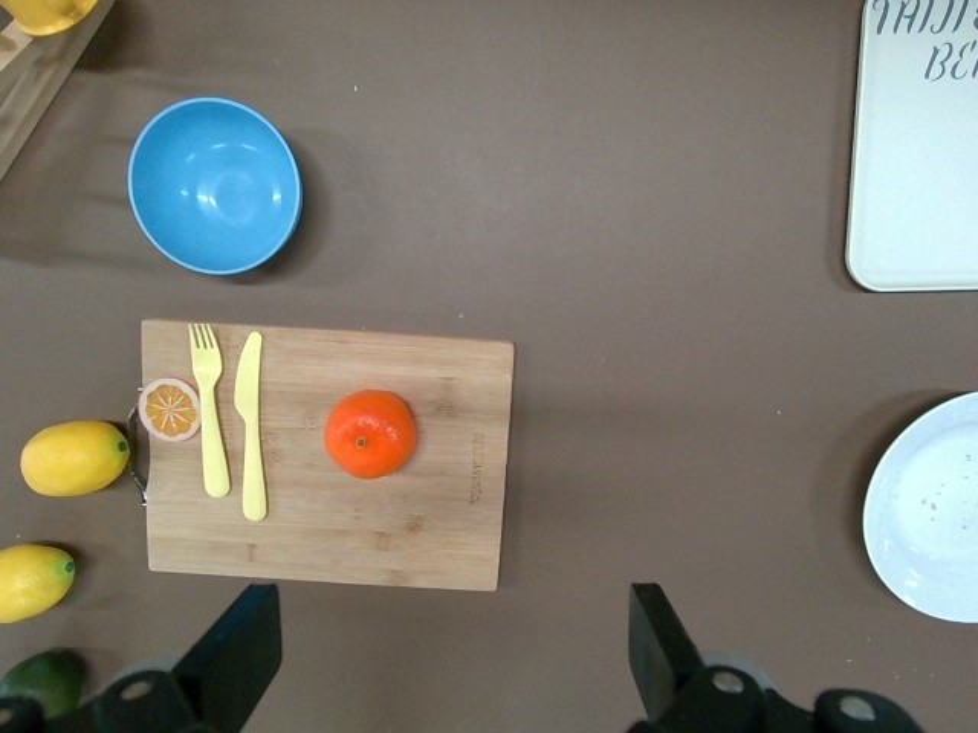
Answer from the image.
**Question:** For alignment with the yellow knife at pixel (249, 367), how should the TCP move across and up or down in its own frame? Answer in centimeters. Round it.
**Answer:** Aligning the claw with the yellow knife at pixel (249, 367) in the gripper's own frame takes 21 centimeters to the left and 4 centimeters up.

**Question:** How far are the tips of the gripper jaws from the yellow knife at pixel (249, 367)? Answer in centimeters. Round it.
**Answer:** That's about 42 centimeters.

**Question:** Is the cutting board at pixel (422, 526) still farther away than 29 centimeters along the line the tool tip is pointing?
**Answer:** yep

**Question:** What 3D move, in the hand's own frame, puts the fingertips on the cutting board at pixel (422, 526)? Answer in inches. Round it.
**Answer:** Move the gripper 2 inches to the left, 5 inches down and 15 inches forward.

